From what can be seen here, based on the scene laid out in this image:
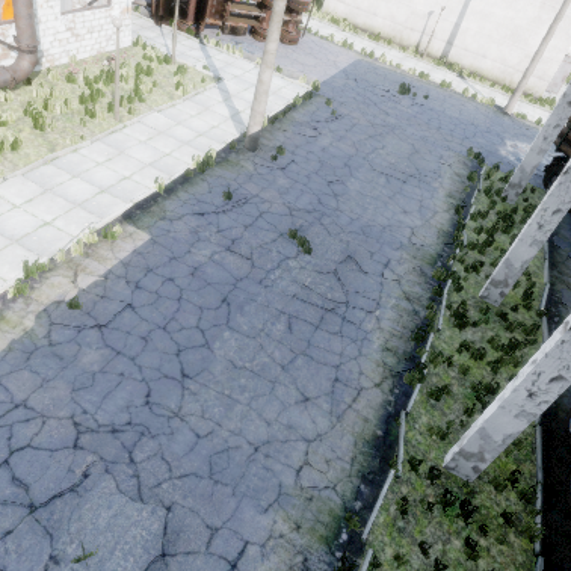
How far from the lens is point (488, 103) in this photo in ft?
90.7

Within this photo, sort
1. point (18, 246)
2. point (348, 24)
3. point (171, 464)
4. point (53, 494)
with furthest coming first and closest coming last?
point (348, 24), point (18, 246), point (171, 464), point (53, 494)

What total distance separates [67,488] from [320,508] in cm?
432

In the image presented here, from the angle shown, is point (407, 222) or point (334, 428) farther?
point (407, 222)

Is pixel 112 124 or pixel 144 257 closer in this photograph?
pixel 144 257

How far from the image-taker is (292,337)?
11.7 m

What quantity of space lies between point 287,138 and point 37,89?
29.6 ft

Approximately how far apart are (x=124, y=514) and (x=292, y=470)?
9.77 feet

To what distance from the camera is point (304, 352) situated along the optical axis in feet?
37.5

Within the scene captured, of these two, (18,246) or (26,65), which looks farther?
(26,65)

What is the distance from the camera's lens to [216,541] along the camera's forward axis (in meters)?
8.30

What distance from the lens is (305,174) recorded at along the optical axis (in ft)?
56.4

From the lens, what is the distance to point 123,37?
21175 mm

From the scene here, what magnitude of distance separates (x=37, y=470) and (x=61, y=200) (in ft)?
24.7

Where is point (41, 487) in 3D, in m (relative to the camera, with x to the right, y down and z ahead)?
(-3.93, 3.22, 8.27)

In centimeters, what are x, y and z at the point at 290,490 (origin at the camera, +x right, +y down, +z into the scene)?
(12, 369, 914)

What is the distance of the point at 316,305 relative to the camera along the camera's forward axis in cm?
1261

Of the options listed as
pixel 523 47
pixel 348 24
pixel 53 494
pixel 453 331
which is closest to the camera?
pixel 53 494

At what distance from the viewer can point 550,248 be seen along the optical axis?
17.4 meters

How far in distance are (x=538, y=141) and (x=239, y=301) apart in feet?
43.4

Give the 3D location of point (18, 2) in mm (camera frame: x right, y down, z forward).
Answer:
(-8387, -8972, 14925)

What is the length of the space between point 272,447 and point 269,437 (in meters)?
0.22

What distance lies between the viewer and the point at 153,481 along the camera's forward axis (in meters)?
8.74
